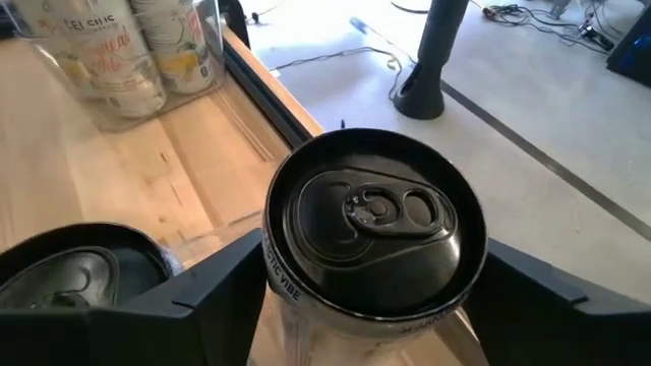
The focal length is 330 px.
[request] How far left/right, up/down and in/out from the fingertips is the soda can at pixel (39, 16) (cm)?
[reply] left: 26.5, up: 9.1 and forward: 22.0
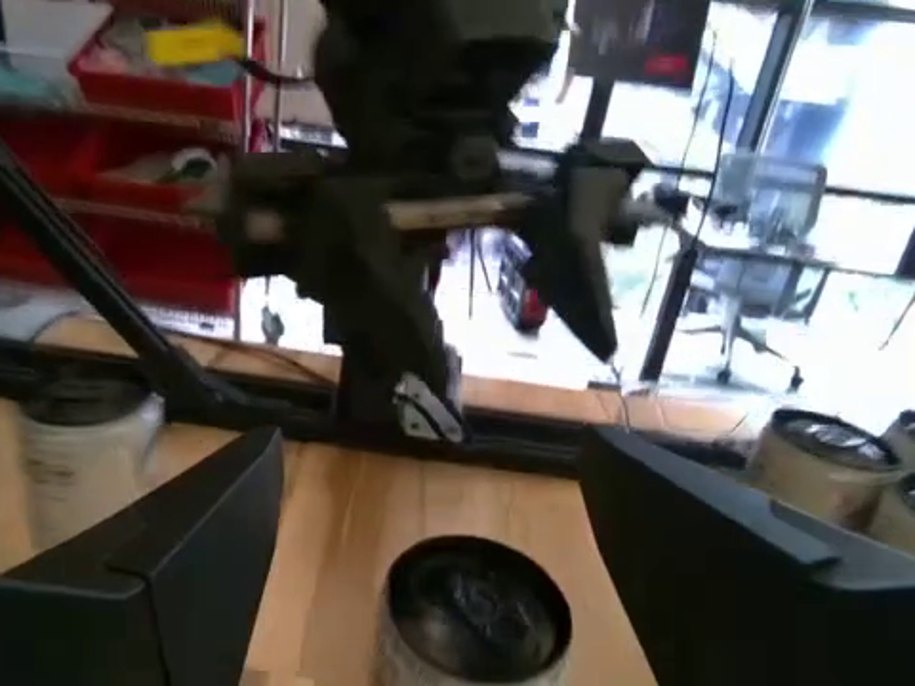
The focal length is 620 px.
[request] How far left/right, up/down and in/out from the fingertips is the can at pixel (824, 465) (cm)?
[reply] right: 18.8, down: 9.3 and forward: 14.2
